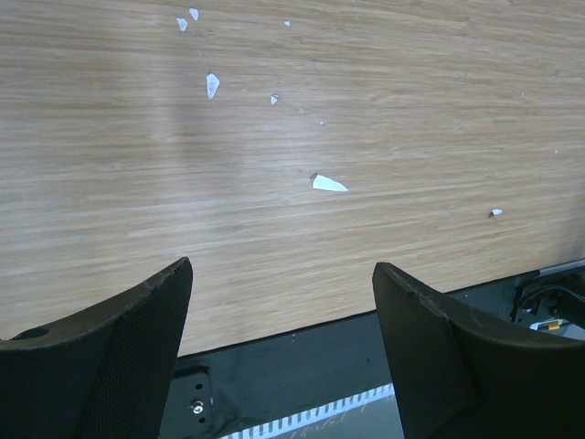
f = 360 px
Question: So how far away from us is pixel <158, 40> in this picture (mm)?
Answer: Approximately 230 millimeters

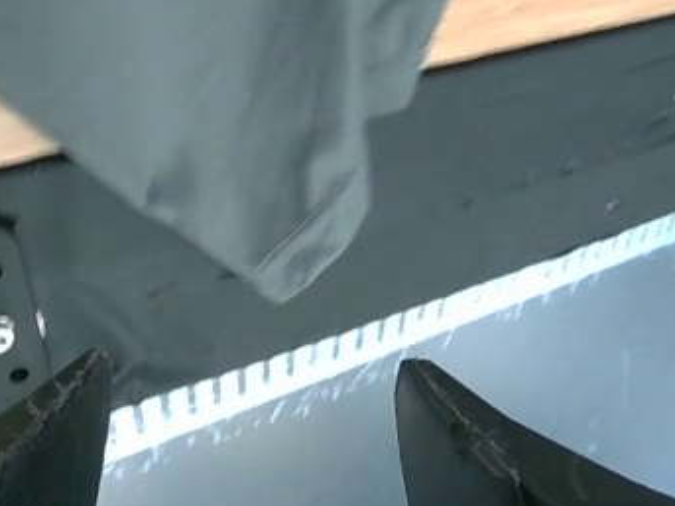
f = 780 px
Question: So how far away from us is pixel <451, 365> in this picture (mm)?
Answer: Approximately 380 millimeters

